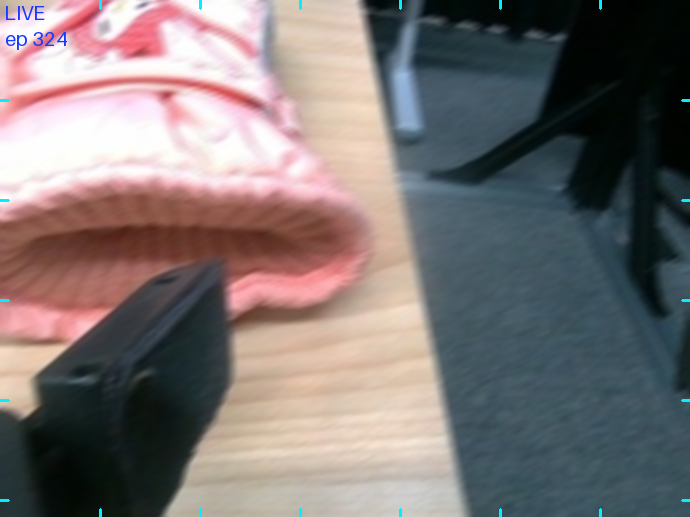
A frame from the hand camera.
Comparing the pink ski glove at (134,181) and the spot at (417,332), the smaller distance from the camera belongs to the pink ski glove at (134,181).
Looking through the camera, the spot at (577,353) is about 99.6 cm away.
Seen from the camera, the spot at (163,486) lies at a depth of 7.2 cm.
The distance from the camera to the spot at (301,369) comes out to 15.3 cm.
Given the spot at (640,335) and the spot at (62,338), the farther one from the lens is the spot at (640,335).
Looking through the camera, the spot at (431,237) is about 119.6 cm away.
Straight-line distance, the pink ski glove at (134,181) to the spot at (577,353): 100.9 cm.
